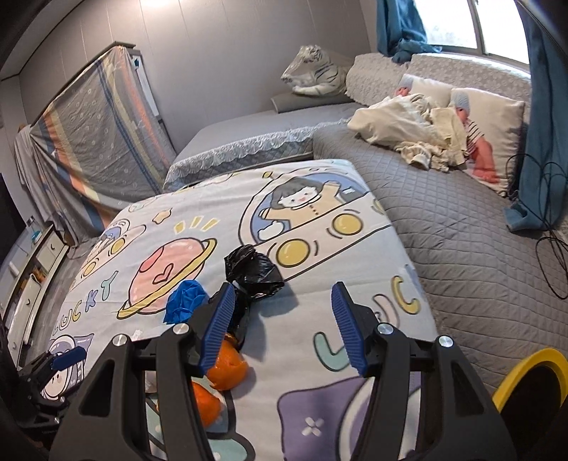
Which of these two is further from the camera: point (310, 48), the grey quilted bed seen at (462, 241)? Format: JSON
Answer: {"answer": "point (310, 48)"}
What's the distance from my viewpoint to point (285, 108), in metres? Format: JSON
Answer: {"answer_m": 1.69}
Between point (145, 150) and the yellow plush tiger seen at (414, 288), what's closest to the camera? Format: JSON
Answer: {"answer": null}
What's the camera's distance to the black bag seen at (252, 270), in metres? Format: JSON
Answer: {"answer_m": 0.24}
